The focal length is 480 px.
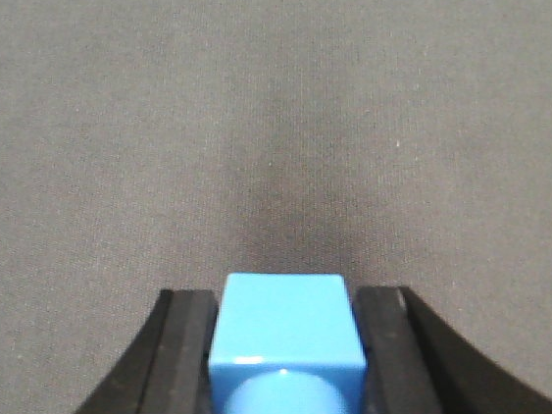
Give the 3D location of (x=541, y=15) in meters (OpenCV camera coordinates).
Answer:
(0.203, -0.147, 0.367)

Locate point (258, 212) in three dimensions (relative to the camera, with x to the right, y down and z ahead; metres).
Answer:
(-0.012, 0.003, 0.314)

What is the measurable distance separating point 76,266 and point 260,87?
6.71 inches

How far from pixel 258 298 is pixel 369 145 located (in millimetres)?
246

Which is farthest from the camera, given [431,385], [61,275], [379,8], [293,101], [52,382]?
[379,8]

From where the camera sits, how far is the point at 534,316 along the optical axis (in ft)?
0.963

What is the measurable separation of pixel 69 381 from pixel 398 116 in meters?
0.265

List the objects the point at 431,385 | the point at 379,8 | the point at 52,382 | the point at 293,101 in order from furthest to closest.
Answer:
the point at 379,8 > the point at 293,101 > the point at 52,382 > the point at 431,385

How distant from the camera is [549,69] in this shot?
35.2 cm

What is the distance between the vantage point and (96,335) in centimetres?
29.0

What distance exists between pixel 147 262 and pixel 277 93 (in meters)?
0.146

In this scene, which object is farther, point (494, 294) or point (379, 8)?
point (379, 8)

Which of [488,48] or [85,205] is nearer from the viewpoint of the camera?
[85,205]

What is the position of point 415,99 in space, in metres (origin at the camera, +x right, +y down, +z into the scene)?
(0.098, -0.076, 0.341)

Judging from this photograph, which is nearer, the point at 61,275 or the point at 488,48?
the point at 61,275

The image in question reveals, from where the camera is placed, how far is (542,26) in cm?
36.4

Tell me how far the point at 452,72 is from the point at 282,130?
0.132 meters

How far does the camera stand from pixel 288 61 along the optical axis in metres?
0.352

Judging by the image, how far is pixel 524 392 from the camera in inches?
2.89

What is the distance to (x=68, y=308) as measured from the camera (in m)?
0.295

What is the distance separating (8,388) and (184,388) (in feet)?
0.829

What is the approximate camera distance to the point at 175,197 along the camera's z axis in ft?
1.045

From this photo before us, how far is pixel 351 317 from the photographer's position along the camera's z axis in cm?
9.6
